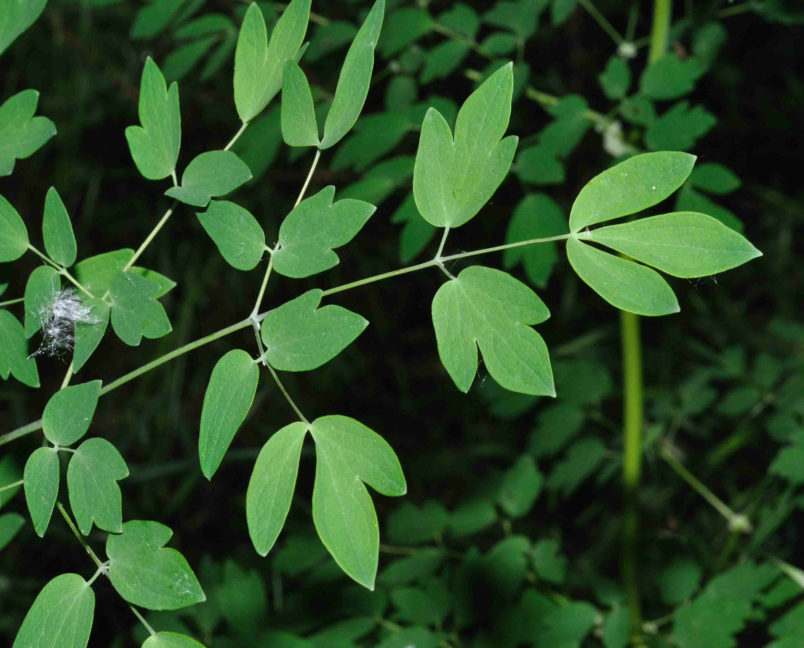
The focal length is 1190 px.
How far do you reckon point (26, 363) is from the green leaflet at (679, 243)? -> 13.4 cm
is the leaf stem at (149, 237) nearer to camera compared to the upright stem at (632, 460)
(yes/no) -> yes
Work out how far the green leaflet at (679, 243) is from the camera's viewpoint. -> 20.4 cm
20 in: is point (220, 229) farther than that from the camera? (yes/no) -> no
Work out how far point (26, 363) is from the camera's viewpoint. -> 24.7 cm
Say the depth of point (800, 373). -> 46.4 cm
